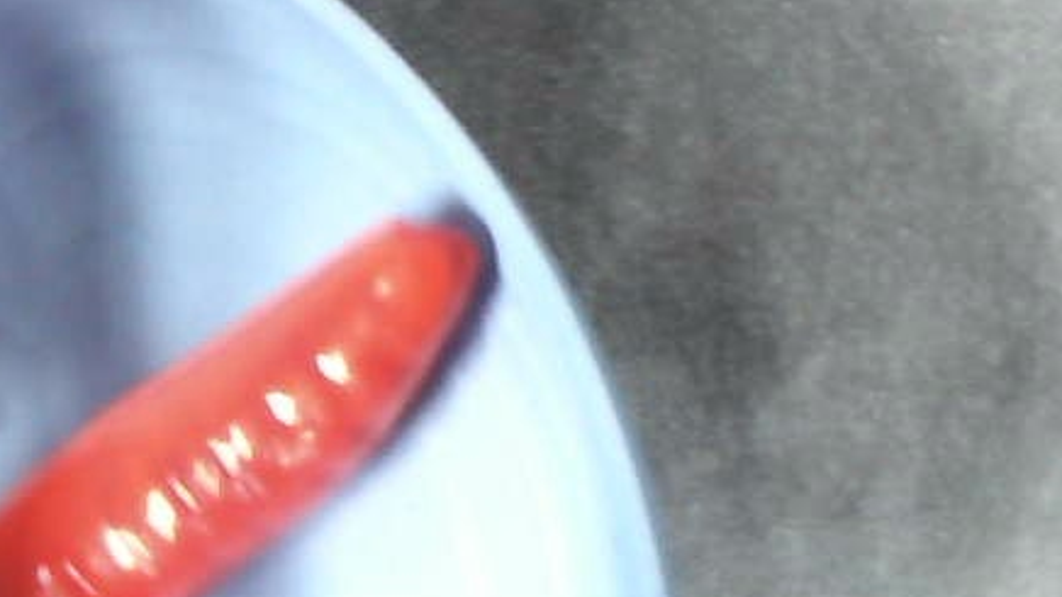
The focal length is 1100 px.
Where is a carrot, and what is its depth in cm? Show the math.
Position in the image: (220, 486)
Edges: (83, 426), (211, 586)
Apparent size = √((211 - 83)² + (586 - 426)²) = 205 px
Actual size ≈ 3.1 cm
Depth = focal length · actual size / apparent size = 1100 · 3.1 / 205 = 16.6 cm
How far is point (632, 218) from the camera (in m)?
0.214
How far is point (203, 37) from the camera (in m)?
0.152
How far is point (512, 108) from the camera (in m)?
0.225
